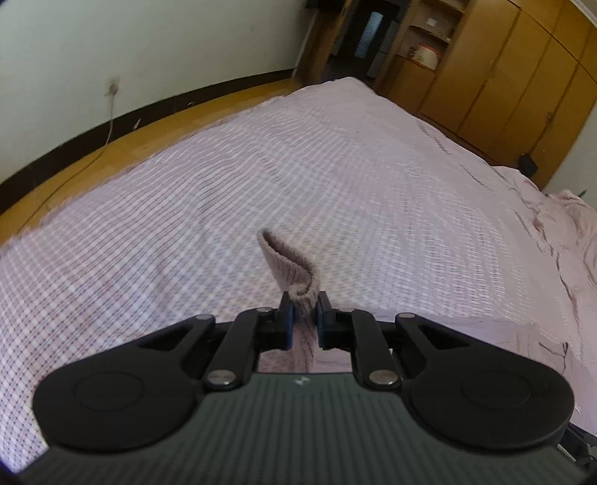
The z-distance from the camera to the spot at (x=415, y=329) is 3.3 inches.
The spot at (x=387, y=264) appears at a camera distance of 15.8 inches.
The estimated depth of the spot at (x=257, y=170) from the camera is 17.1 inches.
